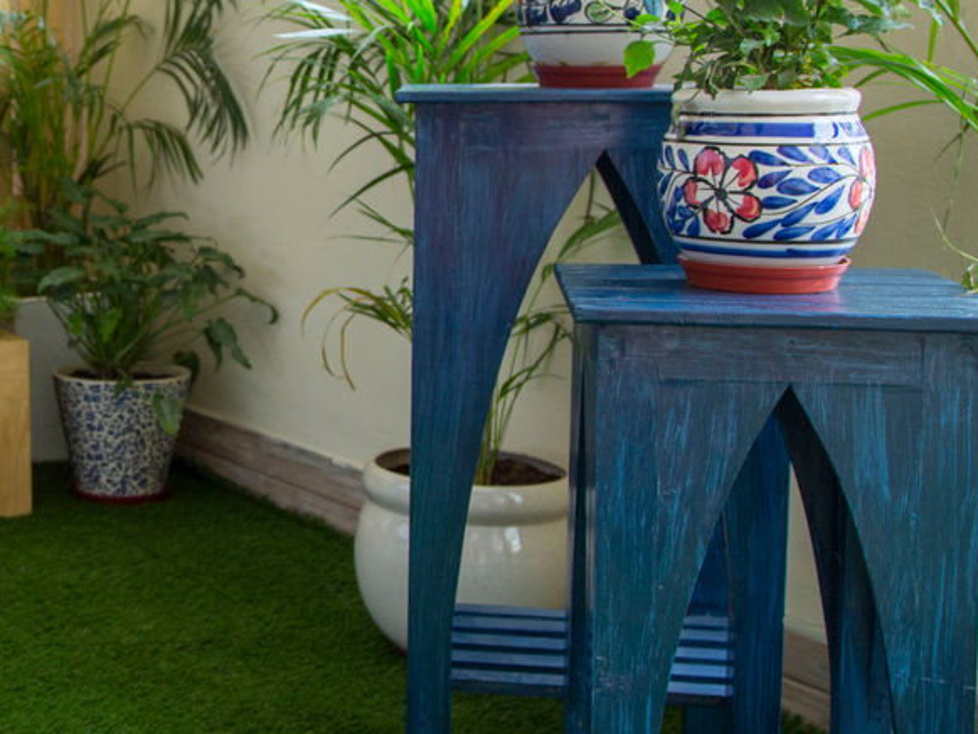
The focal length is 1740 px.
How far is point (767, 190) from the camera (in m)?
1.755
